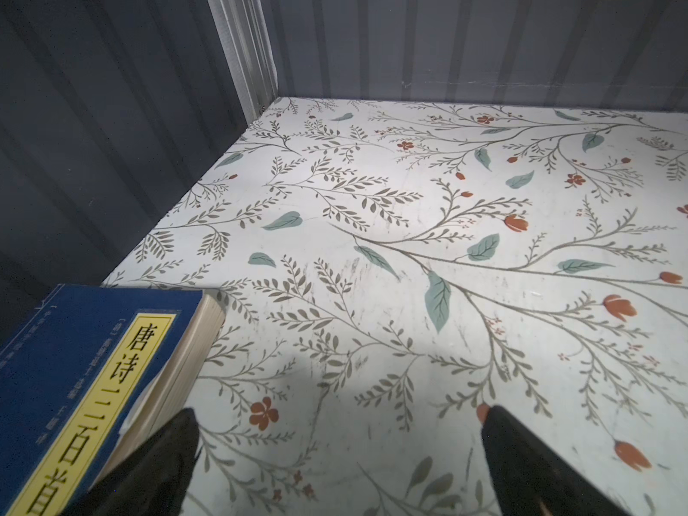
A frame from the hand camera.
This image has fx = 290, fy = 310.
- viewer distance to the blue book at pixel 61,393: 14.6 centimetres.
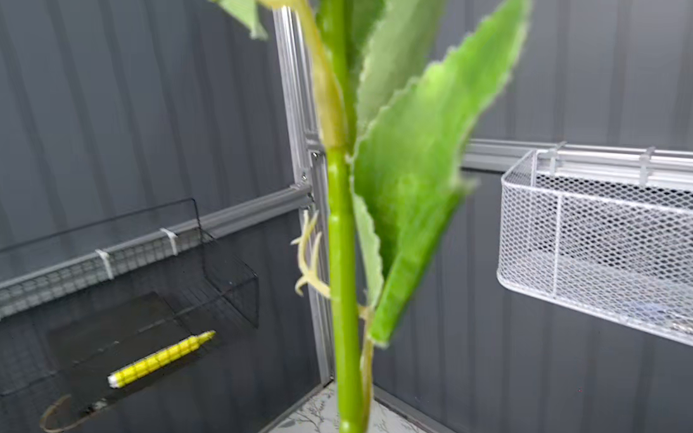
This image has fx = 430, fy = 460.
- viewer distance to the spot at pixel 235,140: 69.7 centimetres.
